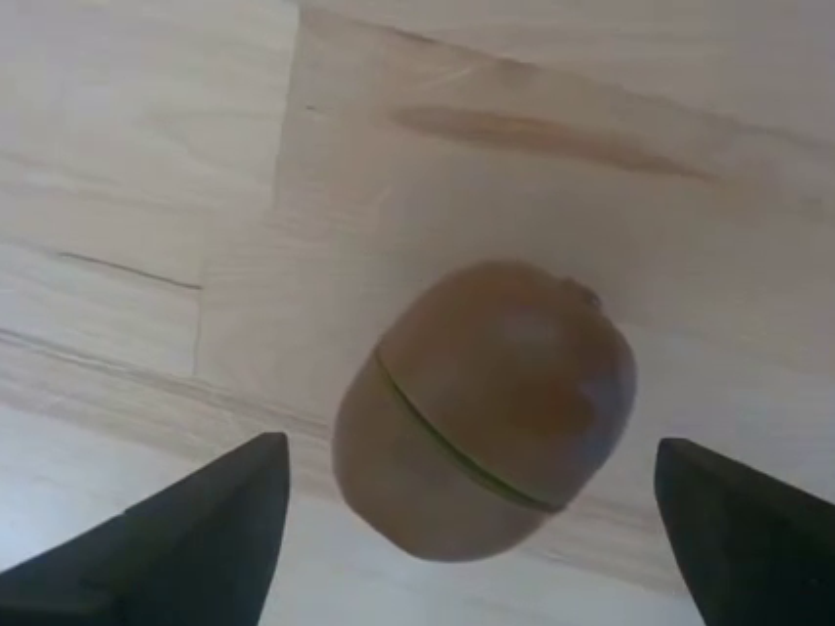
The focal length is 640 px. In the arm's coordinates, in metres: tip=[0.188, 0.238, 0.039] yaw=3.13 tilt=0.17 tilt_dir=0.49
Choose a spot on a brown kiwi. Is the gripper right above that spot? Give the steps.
Brown kiwi: pixel (485, 409)
Spot straight below the gripper: (485, 446)
Error right in the picture ≈ -0.001 m
Error up in the picture ≈ 0.006 m
Picture right, in the arm's axes = (cos(yaw), sin(yaw)) = (cos(3.13), sin(3.13)) = (-1.000, 0.012)
Picture up, in the arm's axes = (-sin(yaw), cos(yaw)) = (-0.012, -1.000)
Move = error right × picture right + error up × picture up = -0.001 × (-1.000, 0.012) + 0.006 × (-0.012, -1.000) = (0.001, -0.006) m
New position = tip + move = (0.188, 0.238) + (0.001, -0.006) = (0.189, 0.232) m
Length of the move = √(0.001² + (-0.006)²) = 0.006 m
Lined up (within 0.02 m)? 0.006 < 0.02, so yes
